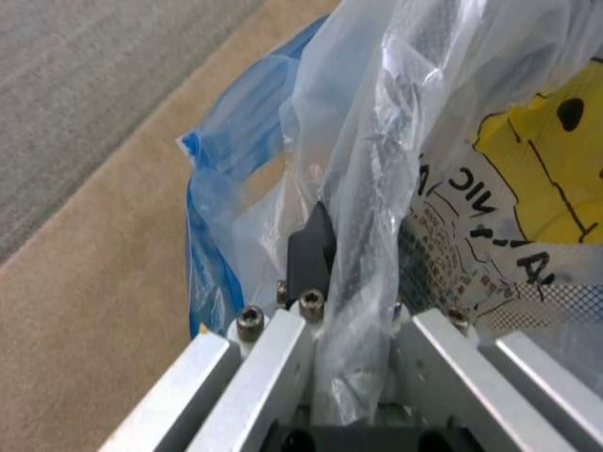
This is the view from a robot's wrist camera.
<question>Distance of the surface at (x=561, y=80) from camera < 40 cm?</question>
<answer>yep</answer>
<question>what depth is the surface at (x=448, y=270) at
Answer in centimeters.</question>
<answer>The surface at (x=448, y=270) sits 24.0 cm from the camera.</answer>
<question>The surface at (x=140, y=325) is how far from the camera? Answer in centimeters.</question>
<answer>In camera coordinates, the surface at (x=140, y=325) has a depth of 45.4 cm.</answer>
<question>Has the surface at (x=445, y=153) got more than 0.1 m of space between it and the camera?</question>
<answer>yep</answer>
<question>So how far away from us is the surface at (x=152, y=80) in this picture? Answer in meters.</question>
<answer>The distance between the lens and the surface at (x=152, y=80) is 0.644 m.</answer>
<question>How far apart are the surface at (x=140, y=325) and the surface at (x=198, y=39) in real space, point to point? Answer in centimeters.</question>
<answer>Taking depth into account, the surface at (x=140, y=325) and the surface at (x=198, y=39) are 51.0 cm apart.</answer>
